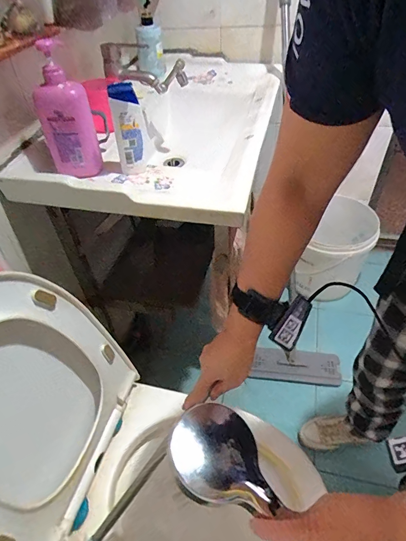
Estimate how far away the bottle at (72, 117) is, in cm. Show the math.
Edge pixels: (42, 38), (83, 177)
True span ~ 27.1 cm
Span in pixels = sqrt((83 - 42)**2 + (177 - 38)**2) = 145 px
Focal length ~ 350 px
Distance from the camera = focal length * true span / span in pixels = 350 * 27.1 / 145 = 65.4 cm
